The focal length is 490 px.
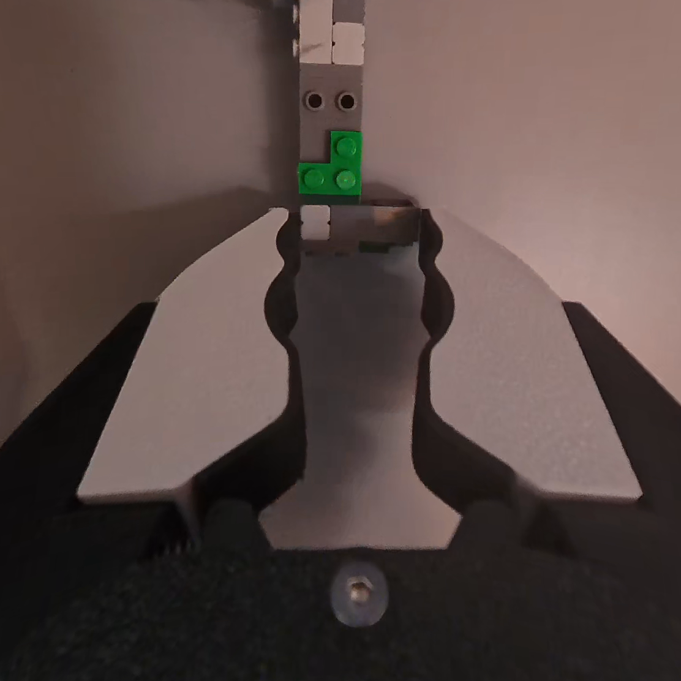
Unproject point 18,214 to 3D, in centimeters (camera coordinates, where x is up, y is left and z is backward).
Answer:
(3.9, 9.4, -14.4)

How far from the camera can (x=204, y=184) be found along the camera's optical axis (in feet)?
0.467

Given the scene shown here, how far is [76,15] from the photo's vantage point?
0.126 m

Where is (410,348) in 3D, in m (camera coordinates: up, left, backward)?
(0.000, -0.023, -0.160)

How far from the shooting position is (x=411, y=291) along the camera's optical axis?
6.06 inches

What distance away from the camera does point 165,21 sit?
12.7 centimetres

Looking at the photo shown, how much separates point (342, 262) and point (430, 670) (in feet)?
0.374

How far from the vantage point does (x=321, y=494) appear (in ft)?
0.579

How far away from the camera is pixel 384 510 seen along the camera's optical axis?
17.9 cm

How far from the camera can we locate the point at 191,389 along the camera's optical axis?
8.0cm

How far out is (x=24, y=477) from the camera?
7.0 cm

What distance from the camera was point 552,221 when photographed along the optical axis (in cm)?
14.7

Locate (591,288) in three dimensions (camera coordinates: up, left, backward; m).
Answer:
(0.018, -0.081, -0.155)
